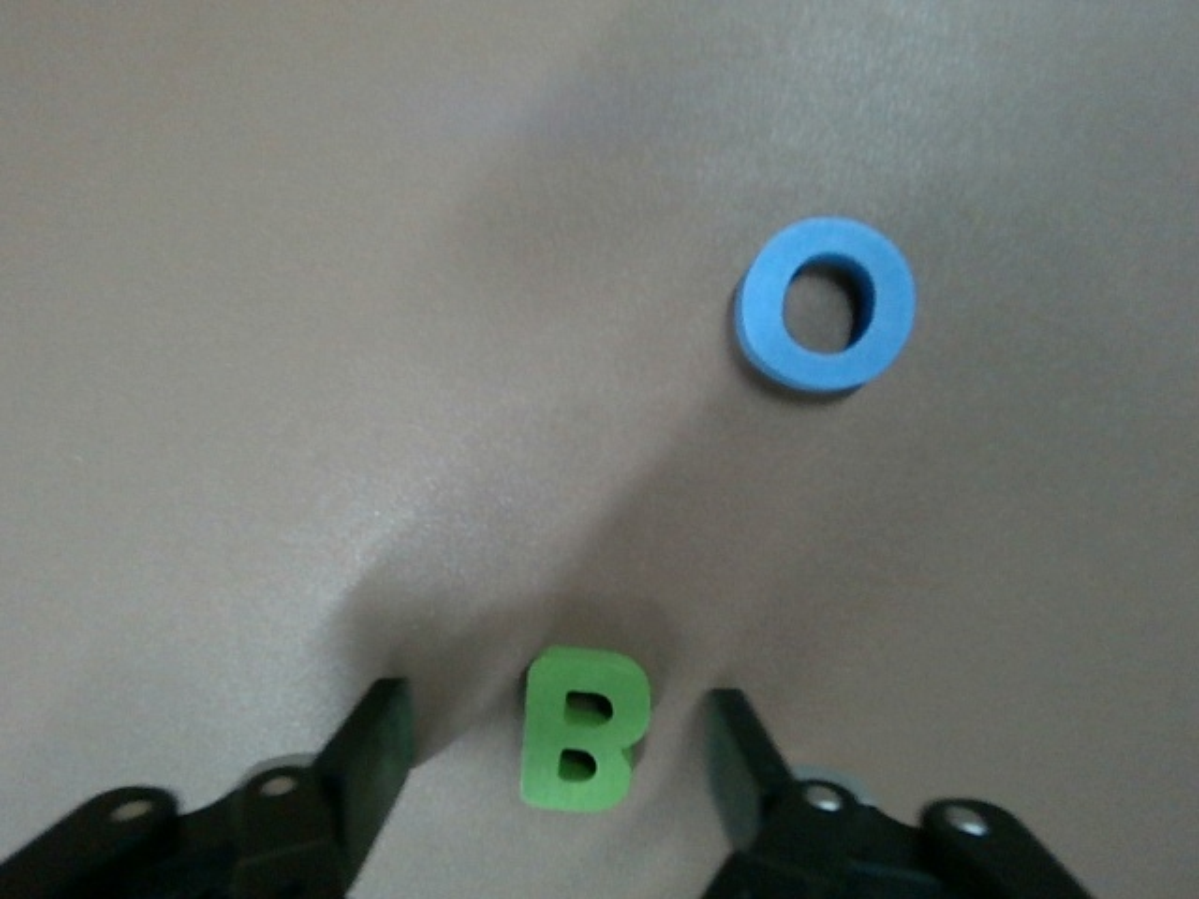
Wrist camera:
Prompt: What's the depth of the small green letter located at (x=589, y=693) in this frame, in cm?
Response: 15.0

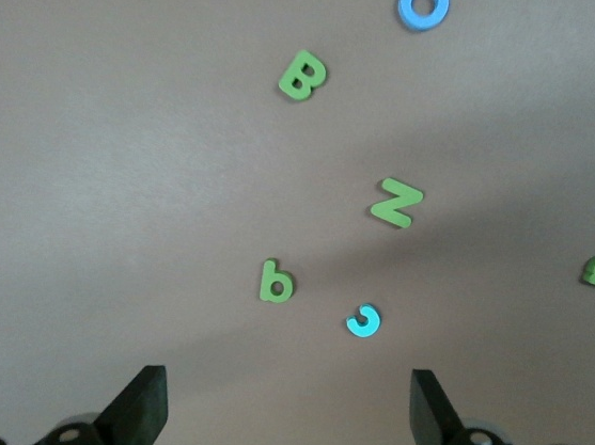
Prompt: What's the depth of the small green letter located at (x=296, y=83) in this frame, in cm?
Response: 29.9

